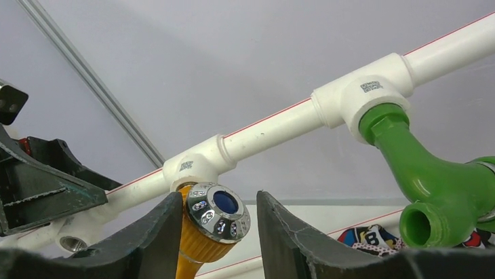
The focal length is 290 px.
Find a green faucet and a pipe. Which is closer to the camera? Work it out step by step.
Green faucet: pixel (458, 195), depth ≈ 13.1 cm
Pipe: pixel (482, 37), depth ≈ 18.2 cm
Depths: 13.1 < 18.2
Closer: green faucet
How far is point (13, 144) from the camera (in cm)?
26.3
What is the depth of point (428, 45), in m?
0.198
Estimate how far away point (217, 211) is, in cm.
14.4
